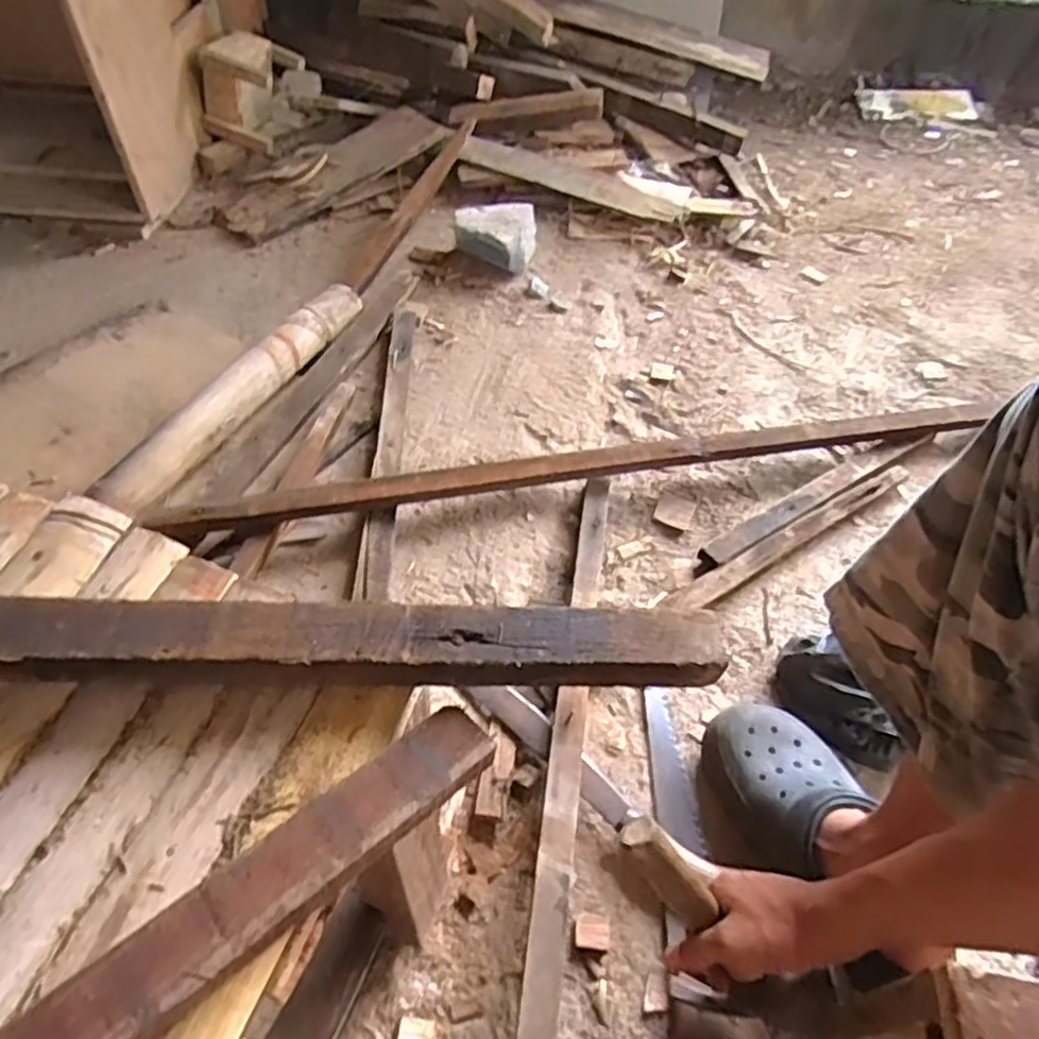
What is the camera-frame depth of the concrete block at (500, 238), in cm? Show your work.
Edge pixels: (455, 237), (536, 237)
True span across the view: about 13.3 cm
Span in the image = 536 - 455 = 81 px
Focal length: about 740 px
Depth = focal length * true span / span in the image = 740 * 13.3 / 81 = 121.5 cm
